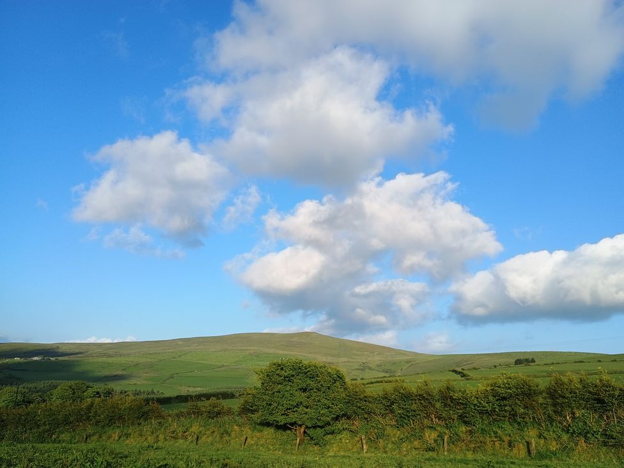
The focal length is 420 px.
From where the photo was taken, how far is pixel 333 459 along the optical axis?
32156 millimetres

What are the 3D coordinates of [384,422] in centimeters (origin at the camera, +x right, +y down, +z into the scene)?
(756, 1963, 4347)

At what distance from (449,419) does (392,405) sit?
6196 millimetres

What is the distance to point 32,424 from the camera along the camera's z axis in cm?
4850

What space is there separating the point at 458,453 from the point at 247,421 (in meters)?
27.2

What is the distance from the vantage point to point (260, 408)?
160ft

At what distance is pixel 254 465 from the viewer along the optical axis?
75.4ft

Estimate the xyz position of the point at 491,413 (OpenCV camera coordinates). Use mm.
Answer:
(16427, 16427, 38062)

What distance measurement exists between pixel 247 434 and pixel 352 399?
12727mm

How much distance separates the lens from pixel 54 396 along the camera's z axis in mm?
71312

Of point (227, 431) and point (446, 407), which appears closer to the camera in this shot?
point (446, 407)

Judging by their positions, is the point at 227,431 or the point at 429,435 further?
the point at 227,431

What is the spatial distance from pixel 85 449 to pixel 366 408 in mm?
27008

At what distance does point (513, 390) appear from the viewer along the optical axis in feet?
125

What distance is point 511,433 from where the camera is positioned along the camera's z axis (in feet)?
118

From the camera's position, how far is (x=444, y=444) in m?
36.4

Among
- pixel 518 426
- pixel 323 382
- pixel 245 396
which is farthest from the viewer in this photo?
pixel 245 396

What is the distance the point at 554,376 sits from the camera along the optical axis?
37125 millimetres

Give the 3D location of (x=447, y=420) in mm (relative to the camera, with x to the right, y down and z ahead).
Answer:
(12910, 17709, 39625)

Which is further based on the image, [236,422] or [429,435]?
[236,422]

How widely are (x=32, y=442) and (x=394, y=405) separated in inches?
1468

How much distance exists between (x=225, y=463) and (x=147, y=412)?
36896 mm

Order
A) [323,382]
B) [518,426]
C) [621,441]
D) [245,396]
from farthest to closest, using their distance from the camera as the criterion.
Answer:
[245,396] > [323,382] > [518,426] > [621,441]
